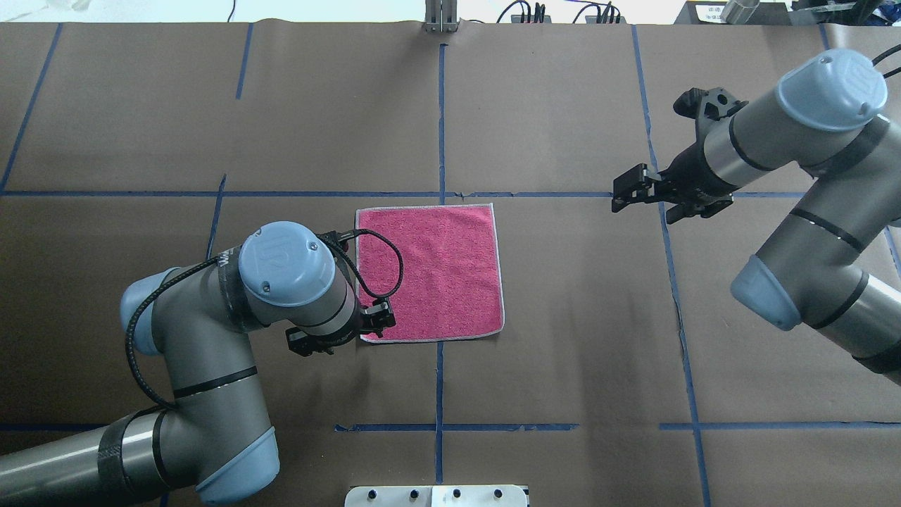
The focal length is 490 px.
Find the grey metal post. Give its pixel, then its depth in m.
(441, 16), 0.992 m
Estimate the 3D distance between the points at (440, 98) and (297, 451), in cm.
68.0
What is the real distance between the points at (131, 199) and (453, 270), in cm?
59.5
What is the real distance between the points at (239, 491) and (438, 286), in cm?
45.7
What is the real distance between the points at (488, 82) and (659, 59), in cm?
35.8
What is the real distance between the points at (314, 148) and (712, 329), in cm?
77.2
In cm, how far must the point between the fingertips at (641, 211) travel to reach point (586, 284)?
16.5
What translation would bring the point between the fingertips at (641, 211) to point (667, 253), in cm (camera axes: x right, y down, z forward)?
9.3, 6.3, 12.3
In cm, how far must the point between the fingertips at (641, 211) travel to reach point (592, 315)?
19.3
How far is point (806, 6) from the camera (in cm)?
116.8
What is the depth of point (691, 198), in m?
0.608
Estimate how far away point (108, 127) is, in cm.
93.8
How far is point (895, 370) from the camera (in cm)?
79.0
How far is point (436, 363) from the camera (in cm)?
79.0
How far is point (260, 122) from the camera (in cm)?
94.3
